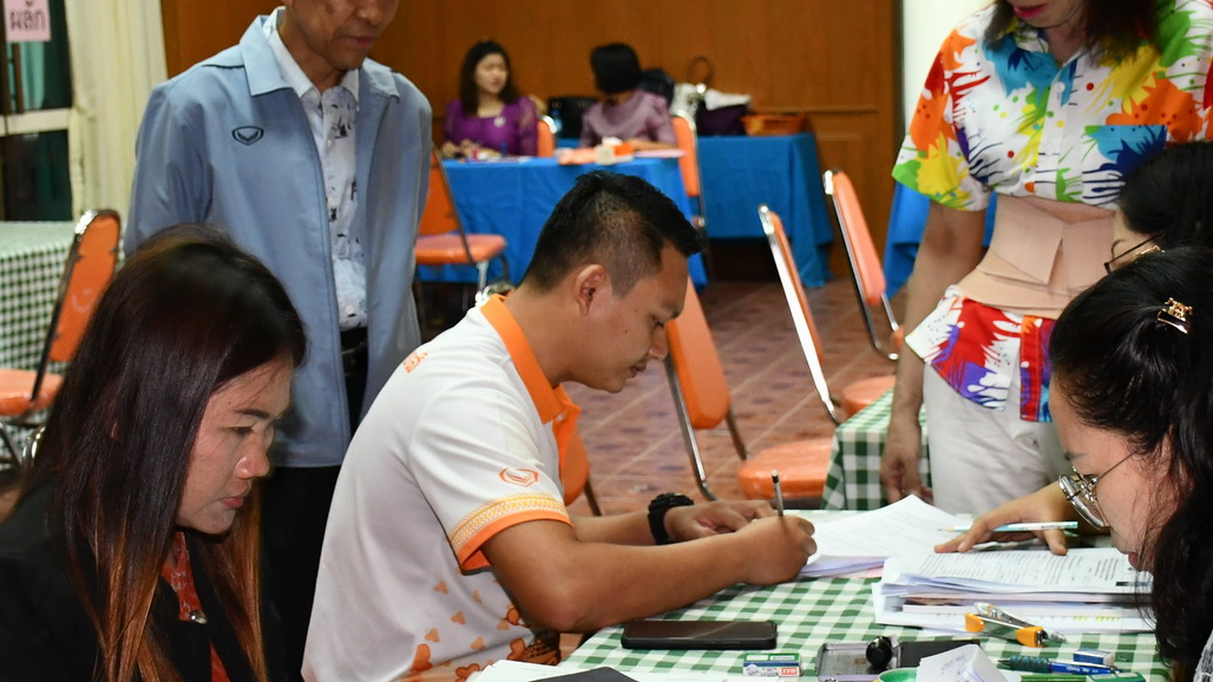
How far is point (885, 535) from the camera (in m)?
2.33
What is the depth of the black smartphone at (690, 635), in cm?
193.1
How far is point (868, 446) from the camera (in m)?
3.30
